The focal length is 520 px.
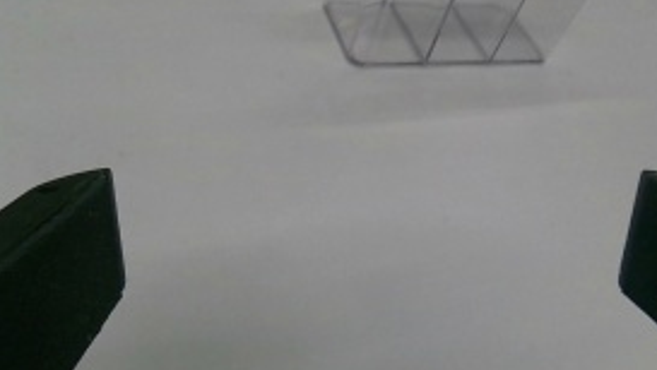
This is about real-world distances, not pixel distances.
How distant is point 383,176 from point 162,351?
112mm

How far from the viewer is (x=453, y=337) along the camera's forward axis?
0.184m

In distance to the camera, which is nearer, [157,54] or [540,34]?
[157,54]

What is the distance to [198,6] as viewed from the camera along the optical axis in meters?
0.270

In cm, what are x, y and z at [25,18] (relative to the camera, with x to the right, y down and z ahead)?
(-13.8, -7.6, 23.8)

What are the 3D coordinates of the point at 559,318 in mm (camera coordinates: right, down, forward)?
(88, 51, 198)

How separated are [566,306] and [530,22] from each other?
157mm

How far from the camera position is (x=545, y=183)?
24.1 cm

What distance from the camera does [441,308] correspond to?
0.624 feet

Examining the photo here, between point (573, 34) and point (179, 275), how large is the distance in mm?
283

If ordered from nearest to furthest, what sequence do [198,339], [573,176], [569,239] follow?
[198,339] → [569,239] → [573,176]

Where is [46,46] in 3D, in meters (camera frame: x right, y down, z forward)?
(-0.124, -0.061, 0.230)

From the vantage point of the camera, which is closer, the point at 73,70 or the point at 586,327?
the point at 586,327

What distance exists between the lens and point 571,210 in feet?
0.768

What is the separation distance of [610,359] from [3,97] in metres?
0.254

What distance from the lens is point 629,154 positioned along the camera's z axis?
26.4 cm

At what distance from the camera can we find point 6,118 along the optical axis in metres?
0.202

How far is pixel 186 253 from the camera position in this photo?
0.183 m

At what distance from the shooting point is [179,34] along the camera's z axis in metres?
0.253

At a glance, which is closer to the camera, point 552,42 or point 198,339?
point 198,339

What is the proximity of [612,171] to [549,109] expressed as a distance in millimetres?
46

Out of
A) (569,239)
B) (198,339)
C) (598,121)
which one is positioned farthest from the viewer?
(598,121)

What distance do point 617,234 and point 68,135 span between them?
23.5cm
